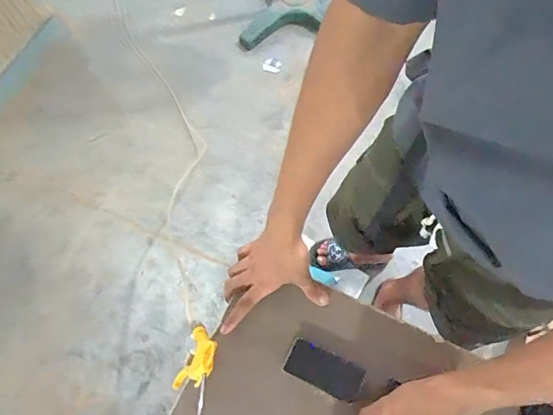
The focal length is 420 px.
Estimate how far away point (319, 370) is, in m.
0.586
